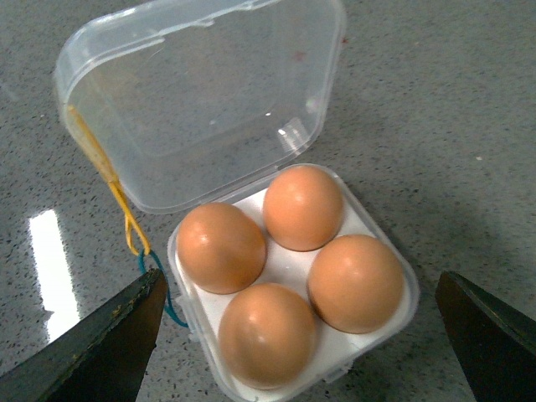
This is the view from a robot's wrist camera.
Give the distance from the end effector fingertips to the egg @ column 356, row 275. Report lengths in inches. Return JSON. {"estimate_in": 1.7}
